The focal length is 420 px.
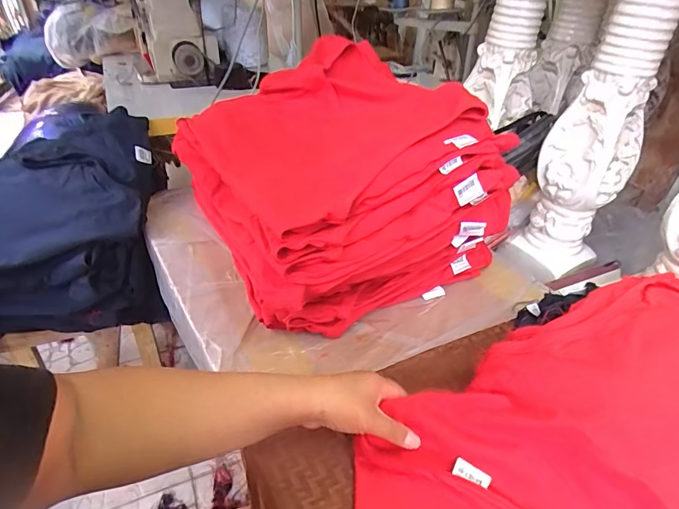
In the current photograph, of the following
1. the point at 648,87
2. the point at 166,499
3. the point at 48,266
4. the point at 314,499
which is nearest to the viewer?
the point at 314,499

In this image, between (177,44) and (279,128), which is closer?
(279,128)

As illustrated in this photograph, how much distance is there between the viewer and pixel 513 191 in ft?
2.39

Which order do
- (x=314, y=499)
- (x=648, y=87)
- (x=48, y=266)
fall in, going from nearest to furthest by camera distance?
1. (x=314, y=499)
2. (x=648, y=87)
3. (x=48, y=266)

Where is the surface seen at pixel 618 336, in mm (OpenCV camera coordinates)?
(265, 78, 399)

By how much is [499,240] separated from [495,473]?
1.523ft

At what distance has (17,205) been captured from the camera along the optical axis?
754 mm

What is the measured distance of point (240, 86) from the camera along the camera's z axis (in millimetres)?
1047

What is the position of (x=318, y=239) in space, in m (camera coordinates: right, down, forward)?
(-0.024, -0.017, 0.463)

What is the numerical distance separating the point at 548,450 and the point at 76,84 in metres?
1.49

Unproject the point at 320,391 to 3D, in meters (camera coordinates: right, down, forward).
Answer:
(-0.016, 0.119, 0.363)

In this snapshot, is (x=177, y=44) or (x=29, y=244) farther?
(x=177, y=44)

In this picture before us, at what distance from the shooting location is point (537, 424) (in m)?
0.38

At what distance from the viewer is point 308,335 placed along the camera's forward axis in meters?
0.54

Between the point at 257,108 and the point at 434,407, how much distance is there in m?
0.55

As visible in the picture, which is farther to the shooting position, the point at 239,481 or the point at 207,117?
the point at 239,481

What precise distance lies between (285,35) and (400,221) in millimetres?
2534

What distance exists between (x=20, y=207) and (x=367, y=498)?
769mm

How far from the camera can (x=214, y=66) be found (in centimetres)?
106.5

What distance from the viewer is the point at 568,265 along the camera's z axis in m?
0.73

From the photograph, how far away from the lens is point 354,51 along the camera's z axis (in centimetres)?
71.3

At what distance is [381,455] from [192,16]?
1.19 metres

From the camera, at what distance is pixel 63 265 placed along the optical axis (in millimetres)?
705
